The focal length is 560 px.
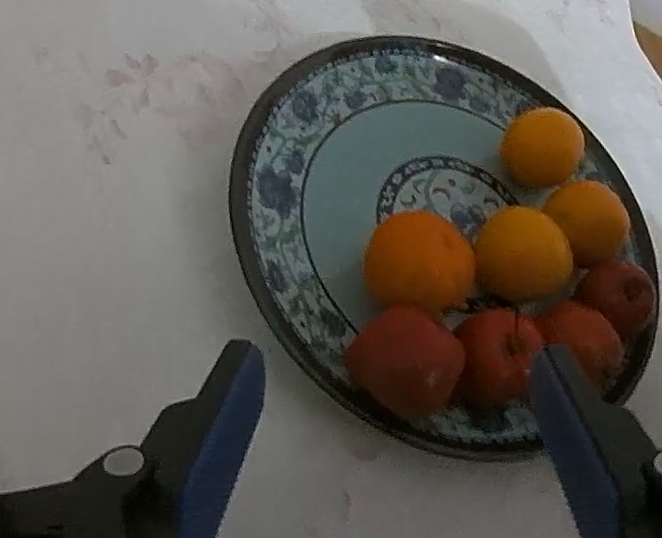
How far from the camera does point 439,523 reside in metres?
0.164

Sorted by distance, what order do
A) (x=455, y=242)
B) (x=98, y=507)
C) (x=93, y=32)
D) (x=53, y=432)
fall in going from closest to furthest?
(x=98, y=507) < (x=53, y=432) < (x=455, y=242) < (x=93, y=32)

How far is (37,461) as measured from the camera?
14.0 centimetres

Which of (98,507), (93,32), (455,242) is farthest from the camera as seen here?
(93,32)

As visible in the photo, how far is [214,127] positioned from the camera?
0.205 m

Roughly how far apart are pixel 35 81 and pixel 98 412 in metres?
0.129

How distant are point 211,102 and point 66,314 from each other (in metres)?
0.100

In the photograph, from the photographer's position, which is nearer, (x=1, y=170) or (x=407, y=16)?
(x=1, y=170)

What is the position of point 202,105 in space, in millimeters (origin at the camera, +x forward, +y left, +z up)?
(207, 51, 62)

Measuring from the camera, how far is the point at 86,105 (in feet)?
0.629

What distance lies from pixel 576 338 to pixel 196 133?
0.501 feet

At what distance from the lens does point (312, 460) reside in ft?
0.536

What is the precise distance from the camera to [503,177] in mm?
228

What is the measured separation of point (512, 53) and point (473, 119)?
7.7 cm

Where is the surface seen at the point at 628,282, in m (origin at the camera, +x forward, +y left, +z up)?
(0.182, -0.107, -0.007)

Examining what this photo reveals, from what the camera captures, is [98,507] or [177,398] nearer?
[98,507]

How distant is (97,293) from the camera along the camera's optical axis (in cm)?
16.6

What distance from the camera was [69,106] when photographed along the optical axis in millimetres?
190

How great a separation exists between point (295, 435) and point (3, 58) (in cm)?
18.2

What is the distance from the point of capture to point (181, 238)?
182 mm

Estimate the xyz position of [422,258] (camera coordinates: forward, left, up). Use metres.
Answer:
(0.163, -0.027, 0.003)

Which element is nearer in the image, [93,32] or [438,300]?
[438,300]

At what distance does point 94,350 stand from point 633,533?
5.83 inches
